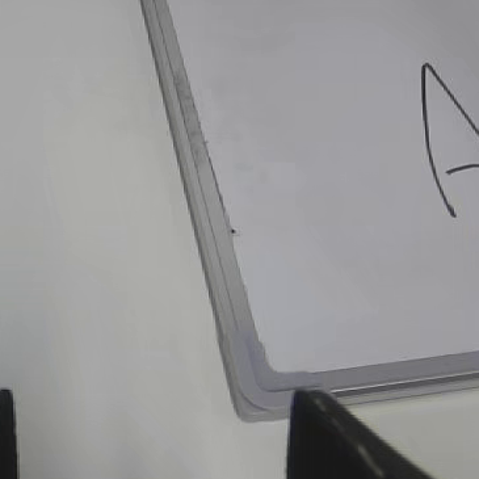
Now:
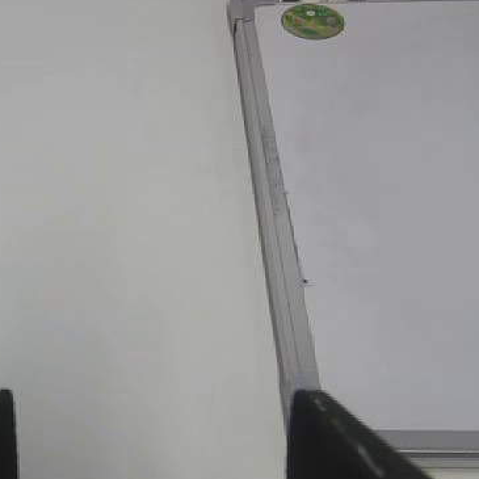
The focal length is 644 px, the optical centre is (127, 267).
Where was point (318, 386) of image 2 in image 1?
[255, 336]
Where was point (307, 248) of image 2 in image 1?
[232, 196]
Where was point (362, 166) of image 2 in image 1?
[279, 104]
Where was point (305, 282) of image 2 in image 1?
[233, 232]
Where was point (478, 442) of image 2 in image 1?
[413, 371]
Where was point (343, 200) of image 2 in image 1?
[263, 142]
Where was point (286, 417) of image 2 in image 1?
[227, 372]
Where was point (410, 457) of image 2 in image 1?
[349, 394]
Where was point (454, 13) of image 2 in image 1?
out of view
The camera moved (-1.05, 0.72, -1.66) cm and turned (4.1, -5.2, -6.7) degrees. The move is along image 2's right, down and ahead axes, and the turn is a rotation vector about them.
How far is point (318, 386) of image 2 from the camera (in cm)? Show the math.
Same point in image 1: (255, 336)
Lens distortion: small
Without the rotation = (255, 336) rotated by (-4.1, 5.2, 6.7) degrees = (307, 404)
Disparity in y = 404 − 386 = 18 px
Pixels from centre = 404 − 267 = 137 px
Depth = (focal length × move down − pixels from centre × move ahead) ÷ disparity = (644 × 0.72 − 137 × (-1.66)) ÷ 18 = (463.68 − (-227.42)) ÷ 18 = 691.1 ÷ 18 = 38.4 cm
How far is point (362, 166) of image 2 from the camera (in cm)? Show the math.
Same point in image 1: (279, 104)
Lens distortion: small
Without the rotation = (279, 104) rotated by (-4.1, 5.2, 6.7) degrees = (355, 171)
Disparity in x = 355 − 362 = -7 px, too small to triangulate
Estimated depth ≈ 49.0 cm
